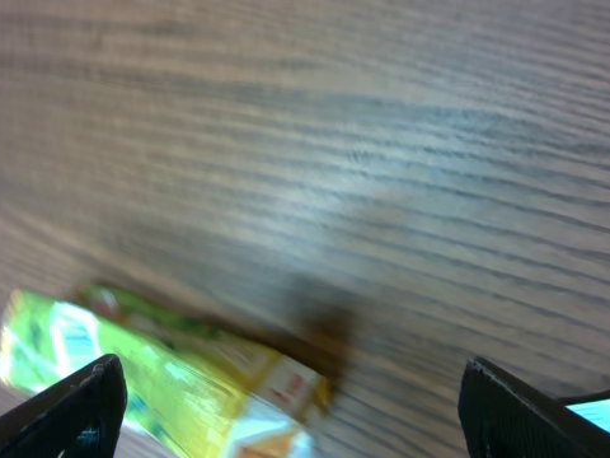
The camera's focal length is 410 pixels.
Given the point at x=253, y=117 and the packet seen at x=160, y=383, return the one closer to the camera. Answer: Should be the packet seen at x=160, y=383.
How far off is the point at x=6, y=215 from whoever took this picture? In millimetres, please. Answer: It's roughly 223 millimetres from the lens.
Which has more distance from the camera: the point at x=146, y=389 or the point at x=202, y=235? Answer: The point at x=202, y=235 is further away.
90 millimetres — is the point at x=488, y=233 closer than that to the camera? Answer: no
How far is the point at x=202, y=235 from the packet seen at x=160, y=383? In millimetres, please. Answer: 73 millimetres or so.
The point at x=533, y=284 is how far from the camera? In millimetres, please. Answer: Roughly 181 millimetres.
